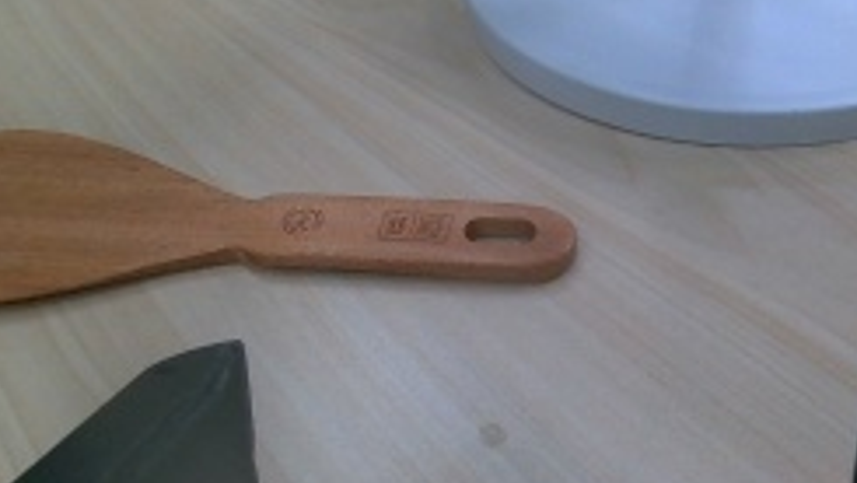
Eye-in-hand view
Prompt: Let me know the length of the beige utensil handle. In cm, please.
Response: 9.2 cm.

Prompt: Depth to the beige utensil handle, please. In cm, please.
Response: 21.5 cm.

